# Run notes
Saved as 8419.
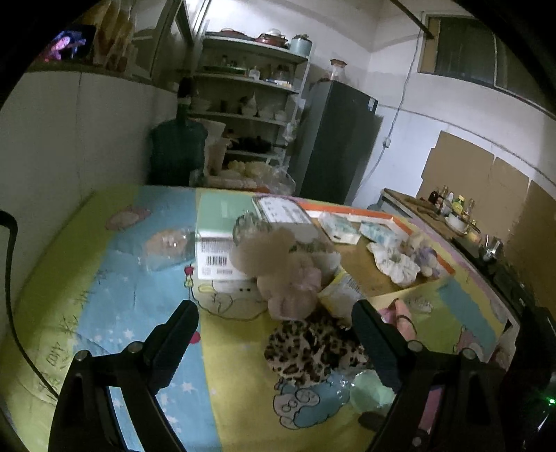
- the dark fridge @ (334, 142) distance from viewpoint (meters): 1.81
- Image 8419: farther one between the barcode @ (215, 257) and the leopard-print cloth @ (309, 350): barcode
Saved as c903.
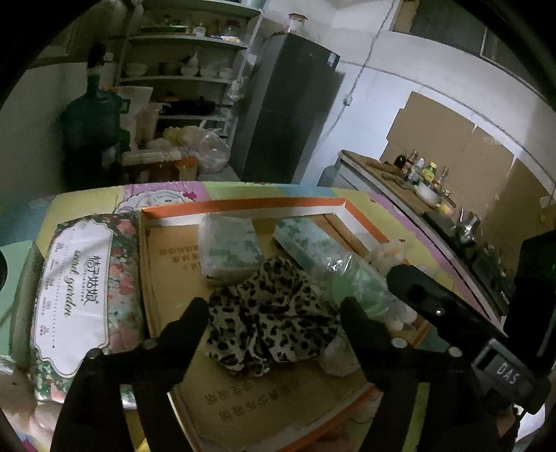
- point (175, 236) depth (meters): 0.20
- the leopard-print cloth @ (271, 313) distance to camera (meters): 0.14
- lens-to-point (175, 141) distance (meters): 0.94
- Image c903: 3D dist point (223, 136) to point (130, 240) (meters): 1.85
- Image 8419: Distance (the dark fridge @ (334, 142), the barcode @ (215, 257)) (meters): 1.97
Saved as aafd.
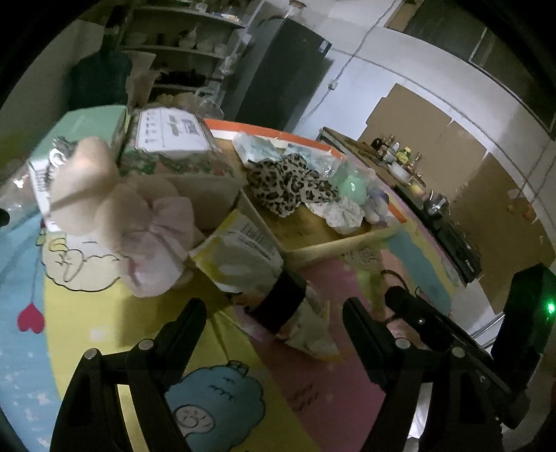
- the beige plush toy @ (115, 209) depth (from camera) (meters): 0.08
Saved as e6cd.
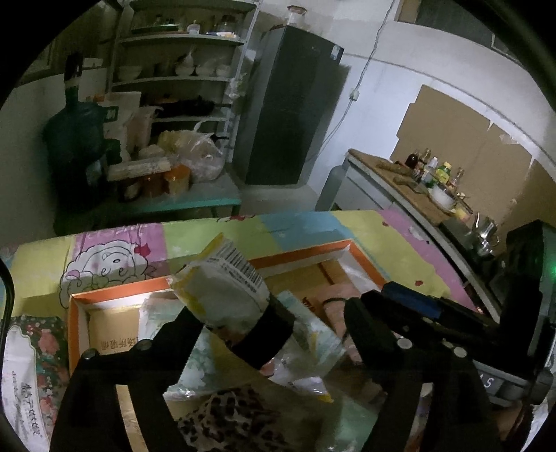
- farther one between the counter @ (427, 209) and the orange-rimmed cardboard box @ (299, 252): counter
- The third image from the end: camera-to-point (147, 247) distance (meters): 0.18
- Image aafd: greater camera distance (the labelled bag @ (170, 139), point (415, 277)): point (415, 277)
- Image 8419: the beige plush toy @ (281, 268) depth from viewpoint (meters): 0.18
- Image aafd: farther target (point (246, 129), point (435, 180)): point (435, 180)
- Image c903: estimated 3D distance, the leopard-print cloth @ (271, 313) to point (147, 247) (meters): 0.14
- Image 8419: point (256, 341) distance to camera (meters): 0.18
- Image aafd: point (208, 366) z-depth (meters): 0.10
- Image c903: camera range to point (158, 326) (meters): 0.13
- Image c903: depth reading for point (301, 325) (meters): 0.14
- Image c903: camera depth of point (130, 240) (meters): 0.13
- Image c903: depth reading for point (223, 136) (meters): 1.68
